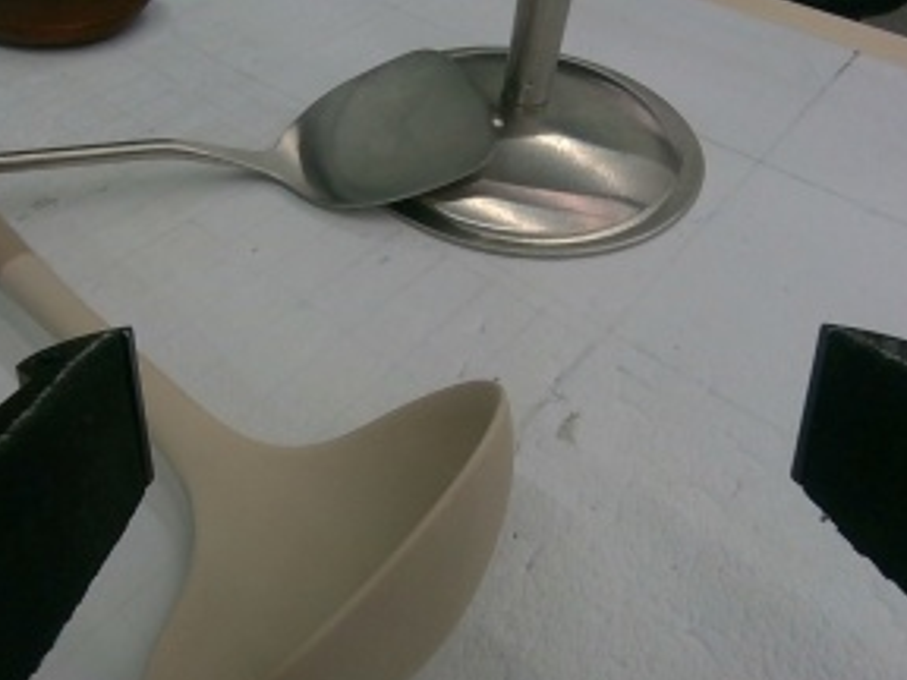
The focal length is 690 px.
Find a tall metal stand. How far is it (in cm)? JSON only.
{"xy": [590, 181], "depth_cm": 25.1}
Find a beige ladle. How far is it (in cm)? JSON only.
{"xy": [347, 524], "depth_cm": 14.2}
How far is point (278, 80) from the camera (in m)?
0.310
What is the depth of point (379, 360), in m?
0.204
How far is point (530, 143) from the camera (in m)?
0.263
